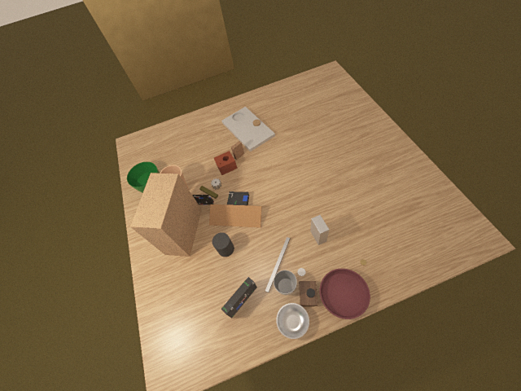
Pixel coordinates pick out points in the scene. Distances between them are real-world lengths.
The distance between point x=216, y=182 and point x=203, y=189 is 55 millimetres.
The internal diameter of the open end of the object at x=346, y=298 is 127 millimetres.
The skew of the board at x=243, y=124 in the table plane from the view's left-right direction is 54 deg.
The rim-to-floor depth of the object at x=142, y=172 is 51 millimetres.
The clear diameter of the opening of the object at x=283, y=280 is 62 millimetres.
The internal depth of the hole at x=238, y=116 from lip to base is 10 millimetres.
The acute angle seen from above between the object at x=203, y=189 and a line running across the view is 34 deg.
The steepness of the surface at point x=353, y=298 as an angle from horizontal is 0 deg.
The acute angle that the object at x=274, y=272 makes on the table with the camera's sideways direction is 67 deg.
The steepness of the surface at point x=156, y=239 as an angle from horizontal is 90 deg.
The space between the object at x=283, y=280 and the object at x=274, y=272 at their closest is 15 millimetres.
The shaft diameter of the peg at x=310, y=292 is 24 millimetres.
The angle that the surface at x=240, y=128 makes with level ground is 0 deg.
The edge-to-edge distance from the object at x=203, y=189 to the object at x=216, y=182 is 13 millimetres.
